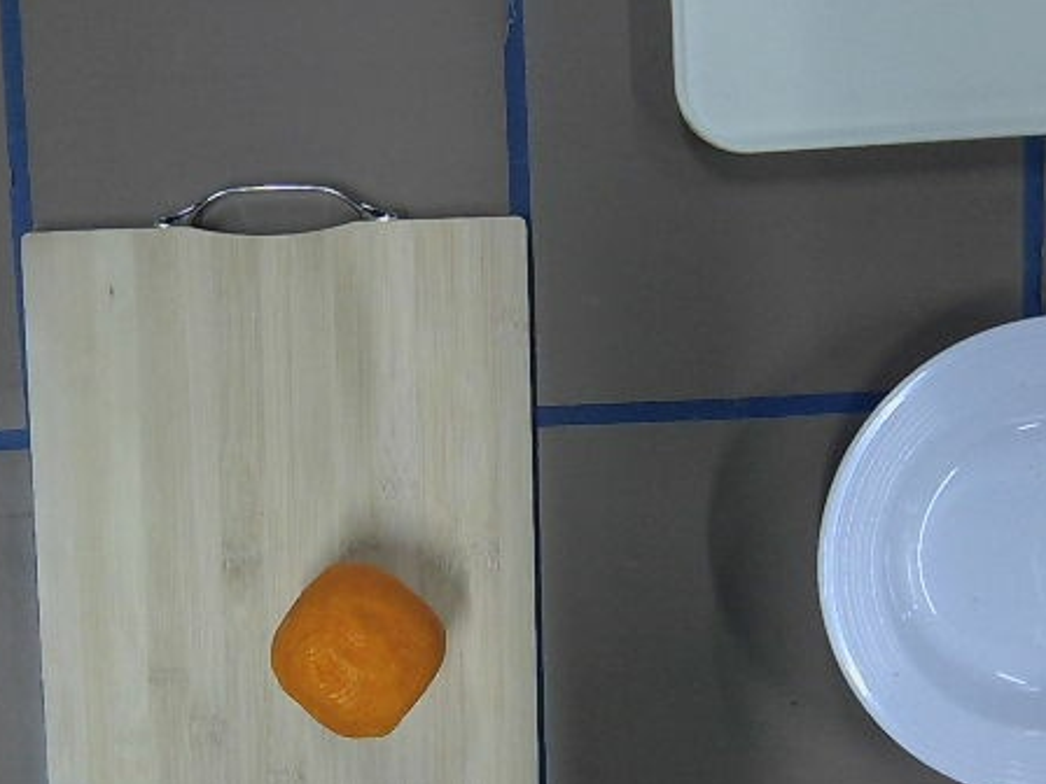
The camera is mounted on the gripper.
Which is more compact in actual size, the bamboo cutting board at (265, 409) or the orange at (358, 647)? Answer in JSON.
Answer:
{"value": "orange"}
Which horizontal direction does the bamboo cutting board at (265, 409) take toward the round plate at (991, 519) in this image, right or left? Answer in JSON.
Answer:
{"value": "right"}
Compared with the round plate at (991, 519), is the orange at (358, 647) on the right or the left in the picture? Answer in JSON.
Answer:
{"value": "left"}
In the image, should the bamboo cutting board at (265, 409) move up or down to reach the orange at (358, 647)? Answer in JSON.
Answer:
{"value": "down"}
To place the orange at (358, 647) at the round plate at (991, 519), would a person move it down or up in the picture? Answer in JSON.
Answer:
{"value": "up"}
